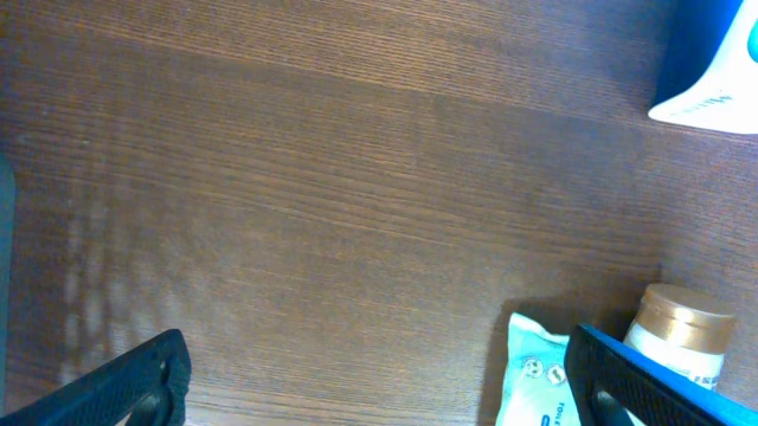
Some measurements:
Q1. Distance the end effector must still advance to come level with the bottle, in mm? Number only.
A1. 113

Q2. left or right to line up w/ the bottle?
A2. right

